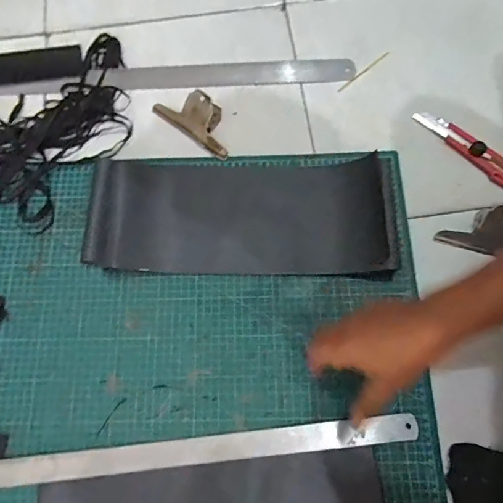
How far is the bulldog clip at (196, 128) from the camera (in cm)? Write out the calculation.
Opposite edges: (154, 105), (227, 157)
True span ≈ 13.1 cm
Span in pixels = √((227 − 154)² + (157 − 105)²) = 90 px
Focal length ≈ 410 px
Distance from the camera = focal length × true span / span in pixels = 410 × 13.1 / 90 = 59.7 cm
